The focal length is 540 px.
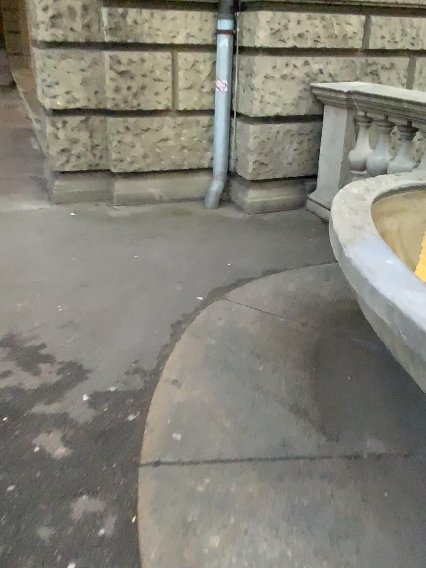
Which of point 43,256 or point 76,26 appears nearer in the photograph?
point 43,256

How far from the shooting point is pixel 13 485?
6.10 ft

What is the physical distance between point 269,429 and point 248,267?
5.18 ft

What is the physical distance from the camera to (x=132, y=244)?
12.8 feet

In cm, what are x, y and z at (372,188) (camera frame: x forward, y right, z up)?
(251, 75, 45)

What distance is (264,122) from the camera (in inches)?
173

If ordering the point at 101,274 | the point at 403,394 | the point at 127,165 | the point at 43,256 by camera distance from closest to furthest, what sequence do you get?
the point at 403,394, the point at 101,274, the point at 43,256, the point at 127,165

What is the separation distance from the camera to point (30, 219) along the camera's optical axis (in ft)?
14.3

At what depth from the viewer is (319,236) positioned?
4.16 metres

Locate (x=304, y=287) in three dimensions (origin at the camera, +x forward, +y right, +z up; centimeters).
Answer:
(328, 56, -2)

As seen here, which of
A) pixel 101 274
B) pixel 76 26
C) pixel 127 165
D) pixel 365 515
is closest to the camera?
pixel 365 515

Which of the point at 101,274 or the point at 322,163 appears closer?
the point at 101,274

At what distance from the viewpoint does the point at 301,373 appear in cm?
245

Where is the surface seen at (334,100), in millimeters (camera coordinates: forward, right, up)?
(4158, 954, 1439)

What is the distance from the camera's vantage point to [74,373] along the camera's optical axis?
8.01 feet

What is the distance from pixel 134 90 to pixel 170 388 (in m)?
2.97

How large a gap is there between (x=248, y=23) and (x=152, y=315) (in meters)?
2.59

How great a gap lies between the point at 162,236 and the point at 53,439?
7.25 feet

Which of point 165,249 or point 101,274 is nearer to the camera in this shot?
point 101,274

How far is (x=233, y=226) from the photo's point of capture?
427 centimetres

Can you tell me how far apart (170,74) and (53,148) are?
1.17 metres

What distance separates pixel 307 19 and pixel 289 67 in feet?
1.26

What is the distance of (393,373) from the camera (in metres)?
2.47
